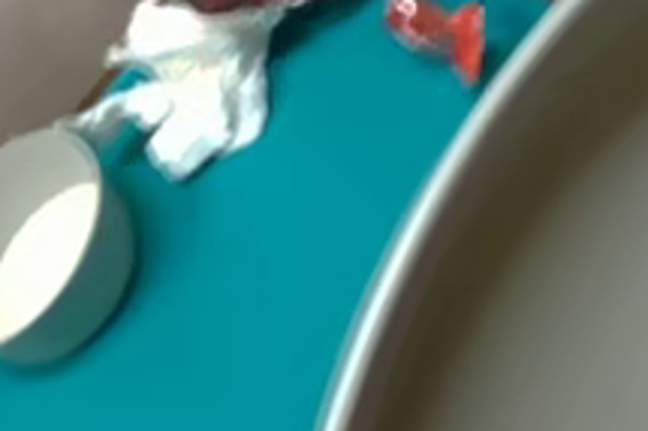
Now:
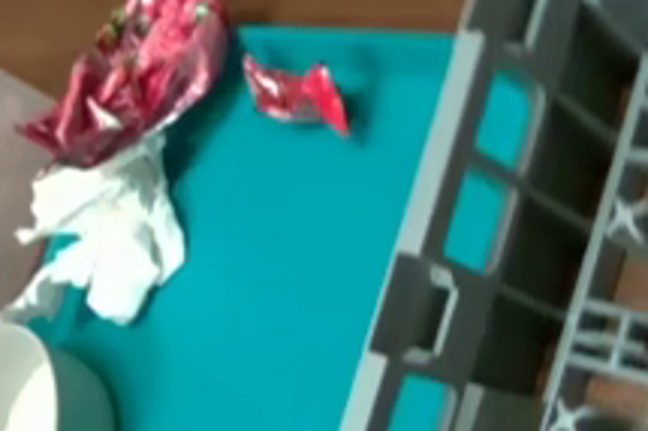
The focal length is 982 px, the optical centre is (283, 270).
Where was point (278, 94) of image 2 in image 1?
[414, 16]
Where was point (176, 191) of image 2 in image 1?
[273, 69]
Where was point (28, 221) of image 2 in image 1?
[121, 42]
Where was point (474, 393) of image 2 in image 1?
hidden
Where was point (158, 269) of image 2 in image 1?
[229, 137]
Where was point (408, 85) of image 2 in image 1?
hidden
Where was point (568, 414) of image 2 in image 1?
hidden
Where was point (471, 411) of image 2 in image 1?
hidden
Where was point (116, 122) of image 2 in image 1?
out of view
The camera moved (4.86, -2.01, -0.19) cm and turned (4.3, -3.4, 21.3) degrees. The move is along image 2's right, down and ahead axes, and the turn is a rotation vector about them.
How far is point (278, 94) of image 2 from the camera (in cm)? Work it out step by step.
Same point in image 1: (414, 16)
Lens distortion: small
Without the rotation = (414, 16) rotated by (-4.3, 3.4, -21.3) degrees = (383, 50)
Disparity in x = 383 - 278 = 105 px
Pixels from centre = 383 - 283 = 100 px
Depth = (focal length * move right - pixels from centre * move ahead) / disparity = (982 * 4.86 - 100 * (-0.19)) / 105 = (4772.52 - (-19)) / 105 = 4791.52 / 105 = 45.6 cm
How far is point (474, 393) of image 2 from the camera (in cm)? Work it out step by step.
Same point in image 1: hidden, so can't triangulate
Depth: about 29.2 cm
